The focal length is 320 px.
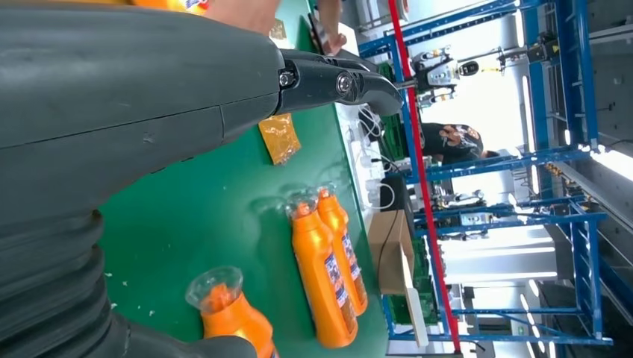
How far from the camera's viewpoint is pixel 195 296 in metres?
0.343

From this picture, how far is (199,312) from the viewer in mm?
353

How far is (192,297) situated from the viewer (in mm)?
343
